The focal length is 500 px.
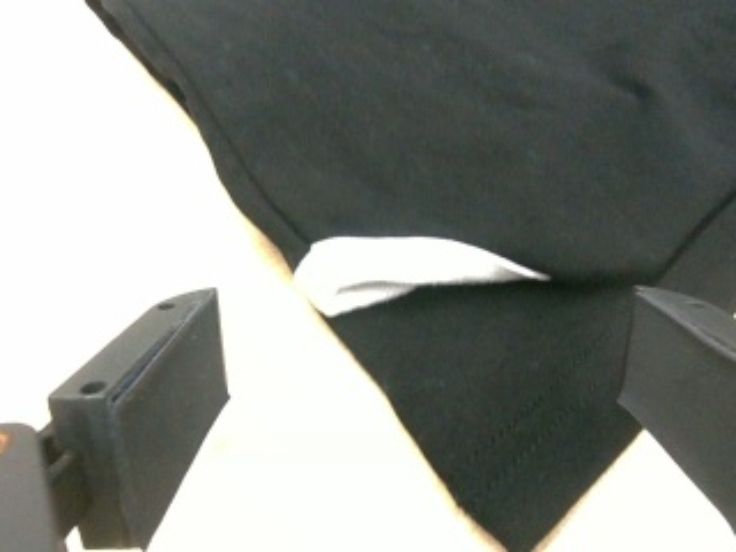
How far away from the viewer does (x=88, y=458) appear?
0.215 feet

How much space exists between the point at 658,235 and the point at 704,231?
2.2cm

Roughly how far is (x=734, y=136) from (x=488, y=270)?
0.129 m

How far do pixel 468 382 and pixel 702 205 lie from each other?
0.384 ft

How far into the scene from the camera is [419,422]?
14.8 centimetres

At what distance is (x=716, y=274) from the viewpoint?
175 millimetres

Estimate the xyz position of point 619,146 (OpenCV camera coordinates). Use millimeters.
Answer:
(102, -53, 198)

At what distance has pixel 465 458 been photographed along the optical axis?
143mm

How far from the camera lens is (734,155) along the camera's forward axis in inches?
7.73

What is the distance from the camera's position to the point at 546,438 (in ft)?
0.476

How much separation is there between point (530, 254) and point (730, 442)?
0.109 metres

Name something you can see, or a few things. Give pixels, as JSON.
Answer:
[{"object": "label", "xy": [401, 270]}]

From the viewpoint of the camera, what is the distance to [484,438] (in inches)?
5.73

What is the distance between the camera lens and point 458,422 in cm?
14.8

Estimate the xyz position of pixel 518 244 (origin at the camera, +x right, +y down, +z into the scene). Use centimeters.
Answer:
(5.4, -1.1, 17.6)
